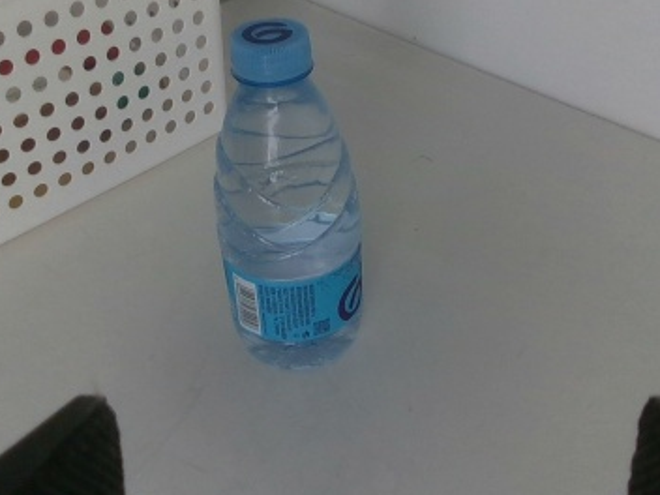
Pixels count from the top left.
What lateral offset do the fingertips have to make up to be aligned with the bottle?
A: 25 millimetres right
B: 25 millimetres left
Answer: B
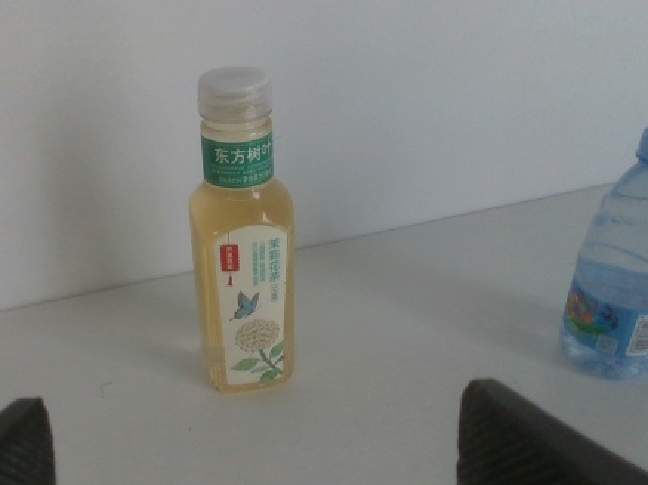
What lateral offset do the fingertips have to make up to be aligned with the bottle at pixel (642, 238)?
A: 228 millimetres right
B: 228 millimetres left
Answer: A
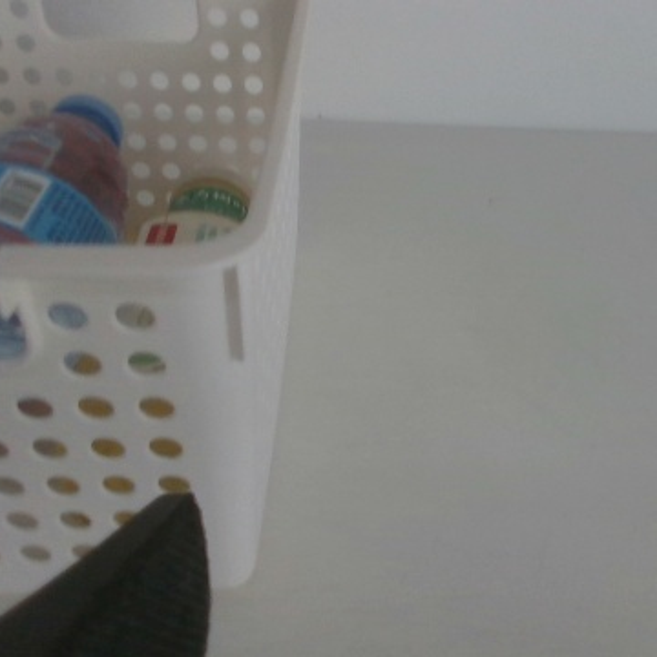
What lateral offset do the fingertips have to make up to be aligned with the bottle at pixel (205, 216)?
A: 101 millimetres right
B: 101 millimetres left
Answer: B
